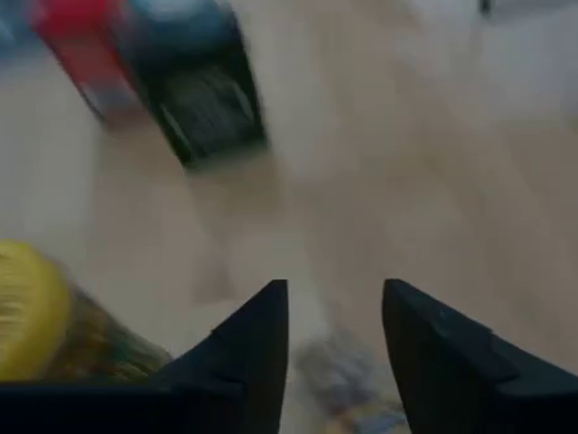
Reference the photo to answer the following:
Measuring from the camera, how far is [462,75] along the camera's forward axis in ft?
0.980

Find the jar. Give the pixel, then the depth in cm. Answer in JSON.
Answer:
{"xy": [331, 370], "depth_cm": 19.7}

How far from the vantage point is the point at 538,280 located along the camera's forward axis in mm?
208

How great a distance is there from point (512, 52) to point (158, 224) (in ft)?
0.918

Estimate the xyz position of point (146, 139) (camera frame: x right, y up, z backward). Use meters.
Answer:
(-0.102, 0.055, -0.303)

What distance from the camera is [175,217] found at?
0.853 feet

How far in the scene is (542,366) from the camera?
6.1 cm

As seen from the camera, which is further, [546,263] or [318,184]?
[318,184]

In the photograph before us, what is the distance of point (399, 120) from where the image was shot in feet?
0.924

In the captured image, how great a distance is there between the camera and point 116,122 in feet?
1.004

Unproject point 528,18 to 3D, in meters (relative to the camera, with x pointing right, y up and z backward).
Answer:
(0.188, 0.156, -0.325)

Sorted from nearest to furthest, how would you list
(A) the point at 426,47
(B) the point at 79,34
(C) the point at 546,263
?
(C) the point at 546,263 → (B) the point at 79,34 → (A) the point at 426,47

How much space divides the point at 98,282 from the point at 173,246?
4.6 cm

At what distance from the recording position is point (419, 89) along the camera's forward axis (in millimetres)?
296

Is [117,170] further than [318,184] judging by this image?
Yes

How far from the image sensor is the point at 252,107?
25.0 cm

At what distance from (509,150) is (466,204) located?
5.2cm

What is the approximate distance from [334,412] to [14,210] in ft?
0.799
